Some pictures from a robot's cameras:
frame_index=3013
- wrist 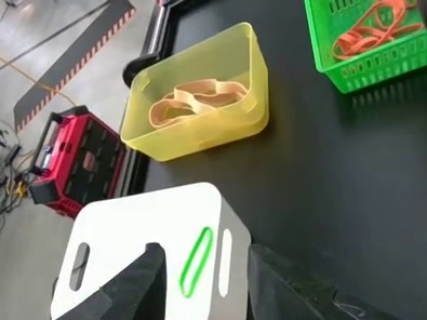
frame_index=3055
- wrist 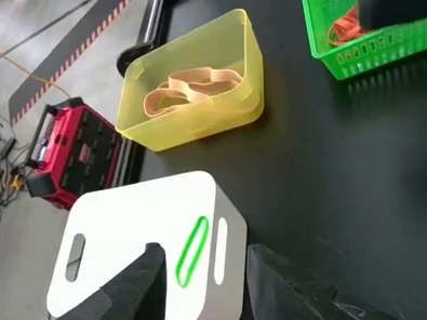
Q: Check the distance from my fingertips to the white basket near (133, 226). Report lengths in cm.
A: ~33.2 centimeters
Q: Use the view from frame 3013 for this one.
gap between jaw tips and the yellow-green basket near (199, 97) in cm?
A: ~38.8 centimeters
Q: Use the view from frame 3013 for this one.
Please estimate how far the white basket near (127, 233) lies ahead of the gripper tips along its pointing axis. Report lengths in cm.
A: ~29.1 centimeters
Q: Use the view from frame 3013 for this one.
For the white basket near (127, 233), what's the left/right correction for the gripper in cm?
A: left: 7.0 centimeters
